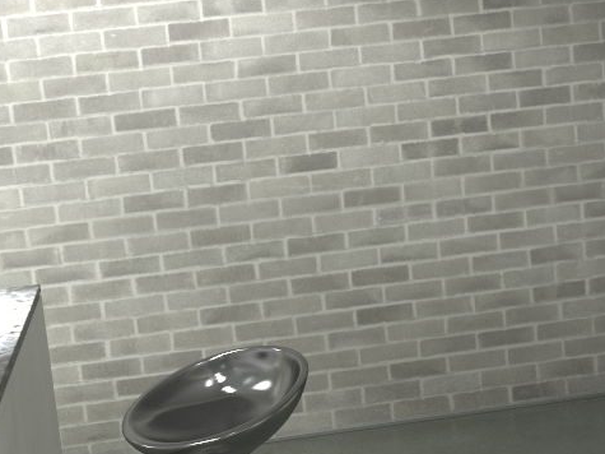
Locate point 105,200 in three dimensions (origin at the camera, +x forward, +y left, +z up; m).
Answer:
(4.76, 0.84, 0.11)

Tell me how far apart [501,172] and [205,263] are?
136 cm

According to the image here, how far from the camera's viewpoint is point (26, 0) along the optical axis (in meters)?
4.61

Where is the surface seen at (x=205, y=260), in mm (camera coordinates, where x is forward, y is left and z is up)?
(4855, 418, -146)

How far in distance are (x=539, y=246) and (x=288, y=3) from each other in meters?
1.55

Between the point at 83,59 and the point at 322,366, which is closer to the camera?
the point at 83,59

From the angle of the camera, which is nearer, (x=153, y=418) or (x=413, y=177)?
(x=153, y=418)

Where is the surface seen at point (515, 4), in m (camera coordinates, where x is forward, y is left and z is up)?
(4.95, -0.92, 0.96)

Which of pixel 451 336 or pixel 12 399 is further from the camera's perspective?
pixel 451 336

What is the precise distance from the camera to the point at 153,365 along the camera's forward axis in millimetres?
4870

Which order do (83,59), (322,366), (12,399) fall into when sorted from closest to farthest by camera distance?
(12,399)
(83,59)
(322,366)

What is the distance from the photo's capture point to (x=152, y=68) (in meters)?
4.72

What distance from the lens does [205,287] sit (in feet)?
16.0

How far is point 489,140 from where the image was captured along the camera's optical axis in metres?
5.00

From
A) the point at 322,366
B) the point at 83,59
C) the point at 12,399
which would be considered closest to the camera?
the point at 12,399

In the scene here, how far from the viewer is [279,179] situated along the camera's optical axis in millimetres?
4870

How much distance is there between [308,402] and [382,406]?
1.10 feet

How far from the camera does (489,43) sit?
16.3 feet

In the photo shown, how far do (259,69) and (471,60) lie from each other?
0.93 meters

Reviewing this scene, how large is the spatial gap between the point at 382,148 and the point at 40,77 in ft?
4.89

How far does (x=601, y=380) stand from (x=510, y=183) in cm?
102

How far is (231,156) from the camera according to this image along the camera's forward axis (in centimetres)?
482

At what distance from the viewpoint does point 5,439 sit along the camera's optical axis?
2430 mm
